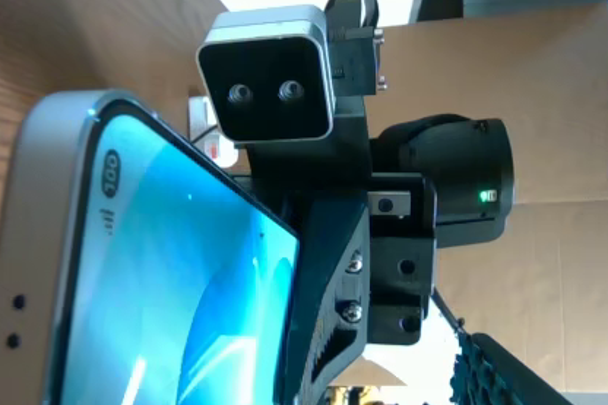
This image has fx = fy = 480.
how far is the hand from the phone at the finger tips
1.7 inches
